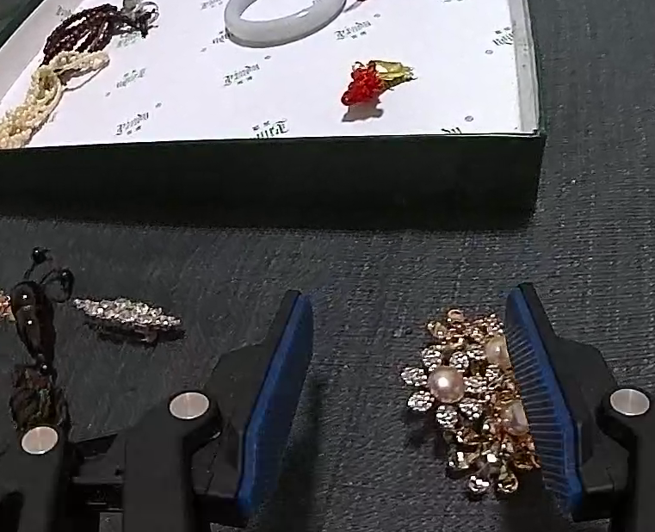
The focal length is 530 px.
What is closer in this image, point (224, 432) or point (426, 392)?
point (224, 432)

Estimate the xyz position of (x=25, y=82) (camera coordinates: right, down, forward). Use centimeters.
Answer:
(-21.1, -11.2, 30.2)

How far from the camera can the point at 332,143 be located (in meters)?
0.154

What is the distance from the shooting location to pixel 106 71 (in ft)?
0.910

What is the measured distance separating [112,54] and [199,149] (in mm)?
174

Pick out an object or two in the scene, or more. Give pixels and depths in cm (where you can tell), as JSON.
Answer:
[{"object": "white bangle", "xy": [288, 4]}, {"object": "green tray", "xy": [230, 167], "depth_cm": 17.4}]

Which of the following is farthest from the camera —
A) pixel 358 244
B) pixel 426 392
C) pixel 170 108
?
pixel 170 108

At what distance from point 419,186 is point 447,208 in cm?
1.5

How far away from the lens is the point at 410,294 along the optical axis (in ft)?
0.533

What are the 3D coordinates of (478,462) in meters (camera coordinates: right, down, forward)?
(0.036, 0.051, 0.125)

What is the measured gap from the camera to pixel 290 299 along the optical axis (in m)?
0.118

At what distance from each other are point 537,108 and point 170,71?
19.4 centimetres

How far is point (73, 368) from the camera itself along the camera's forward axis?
0.578 feet

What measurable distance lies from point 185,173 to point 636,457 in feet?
0.534

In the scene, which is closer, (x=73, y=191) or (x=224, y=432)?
(x=224, y=432)

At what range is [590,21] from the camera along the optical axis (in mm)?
215

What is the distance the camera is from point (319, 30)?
248mm

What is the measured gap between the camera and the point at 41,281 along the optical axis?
19.9cm
